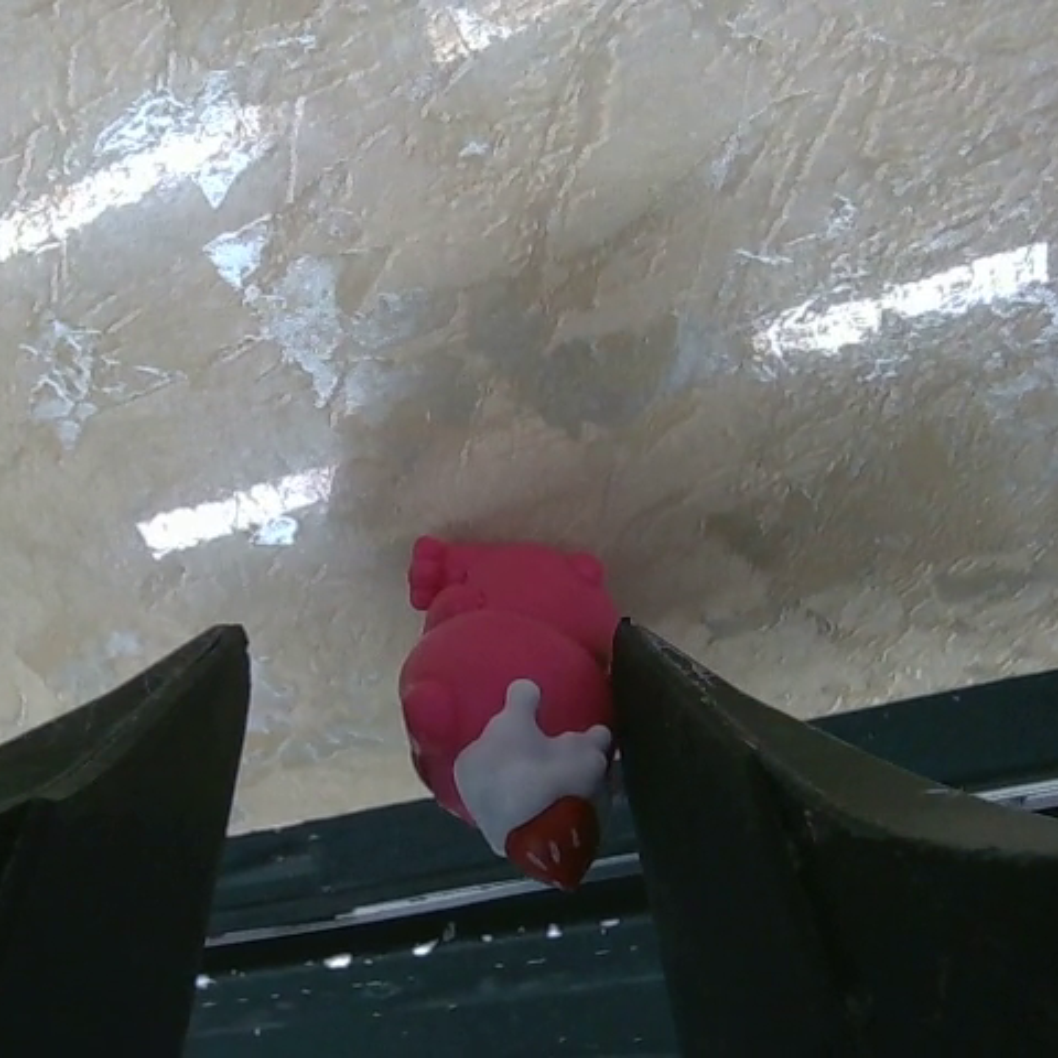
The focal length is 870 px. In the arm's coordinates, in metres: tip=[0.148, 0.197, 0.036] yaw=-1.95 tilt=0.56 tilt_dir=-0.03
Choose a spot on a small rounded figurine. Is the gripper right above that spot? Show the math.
Small rounded figurine: pixel (503, 682)
Spot straight below the gripper: (428, 647)
Error right in the picture ≈ 0.015 m
Error up in the picture ≈ 0.001 m
Picture right, in the arm's axes = (cos(yaw), sin(yaw)) = (cos(-1.95), sin(-1.95)) = (-0.370, -0.929)
Picture up, in the arm's axes = (-sin(yaw), cos(yaw)) = (0.929, -0.370)
Move = error right × picture right + error up × picture up = 0.015 × (-0.370, -0.929) + 0.001 × (0.929, -0.370) = (-0.005, -0.014) m
Target = tip + move = (0.148, 0.197) + (-0.005, -0.014) = (0.143, 0.183) m
Length of the move = √((-0.005)² + (-0.014)²) = 0.015 m
Lined up (within 0.02 m)? 0.015 < 0.02, so yes
